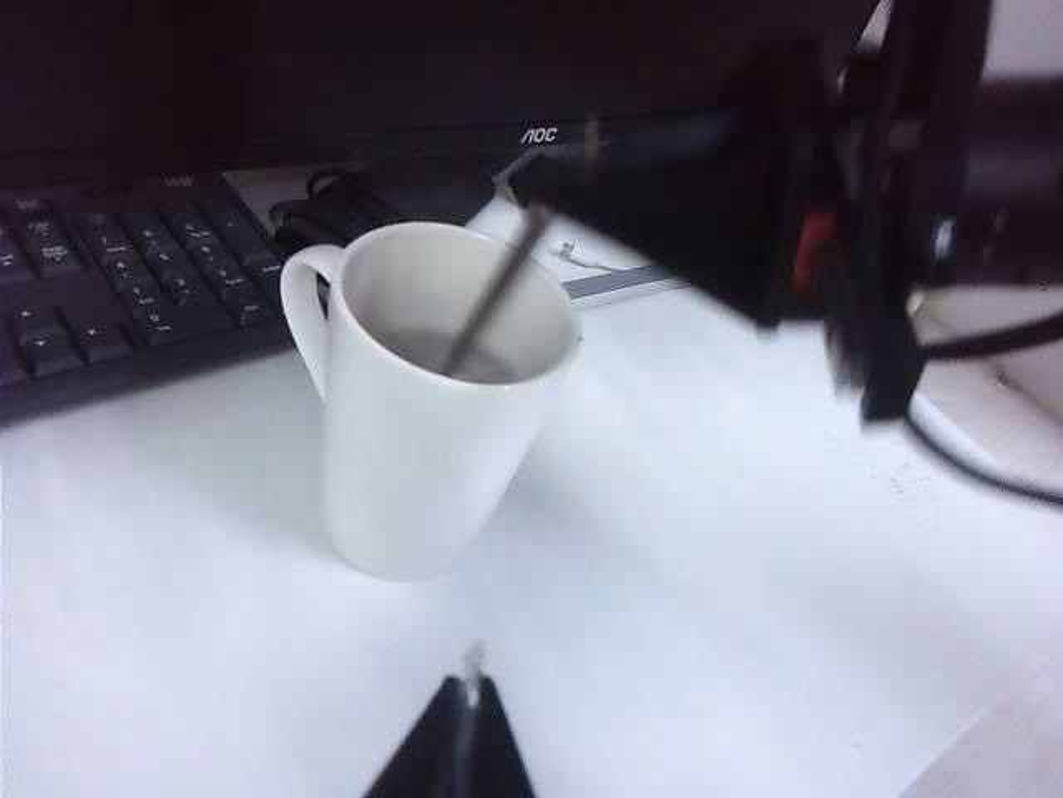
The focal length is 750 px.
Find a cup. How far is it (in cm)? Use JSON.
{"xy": [422, 449], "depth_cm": 23.6}
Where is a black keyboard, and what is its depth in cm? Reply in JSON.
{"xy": [145, 281], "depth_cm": 34.0}
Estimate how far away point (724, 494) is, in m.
0.399
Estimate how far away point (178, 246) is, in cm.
36.1
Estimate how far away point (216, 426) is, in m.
0.331
